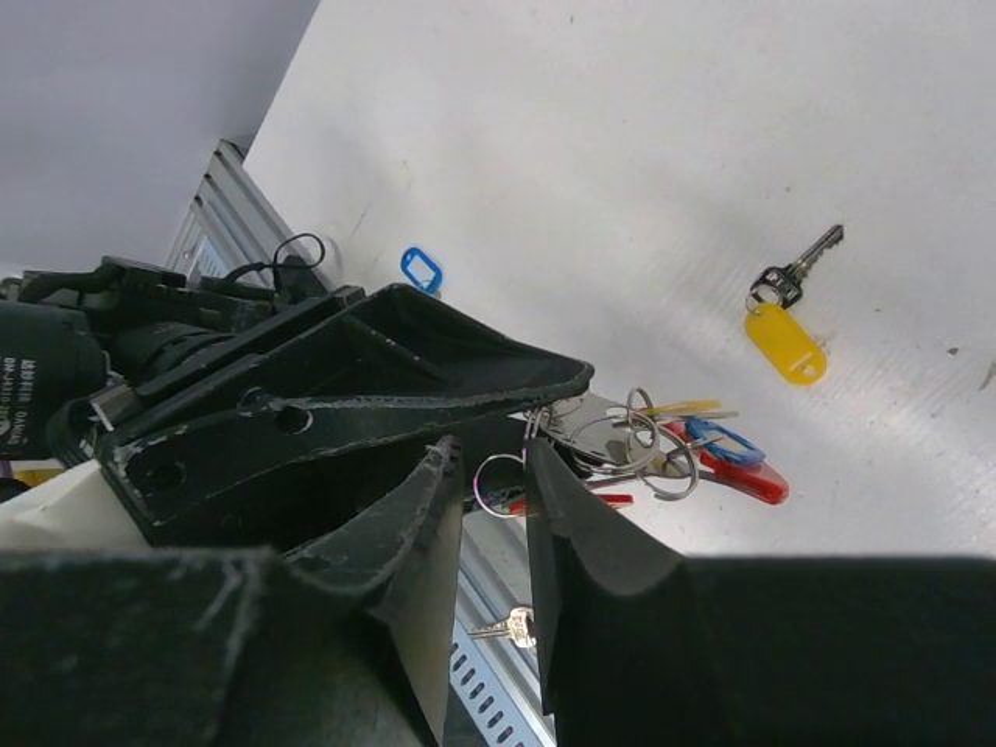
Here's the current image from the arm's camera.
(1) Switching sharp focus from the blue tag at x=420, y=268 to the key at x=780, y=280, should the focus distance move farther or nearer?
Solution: nearer
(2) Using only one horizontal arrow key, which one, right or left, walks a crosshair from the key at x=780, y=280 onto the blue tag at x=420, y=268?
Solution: left
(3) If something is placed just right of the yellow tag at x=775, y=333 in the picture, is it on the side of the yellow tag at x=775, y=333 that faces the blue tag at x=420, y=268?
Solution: no
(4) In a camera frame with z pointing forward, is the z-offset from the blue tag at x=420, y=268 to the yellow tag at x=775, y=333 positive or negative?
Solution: negative
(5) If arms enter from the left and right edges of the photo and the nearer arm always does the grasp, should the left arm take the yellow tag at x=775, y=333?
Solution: no
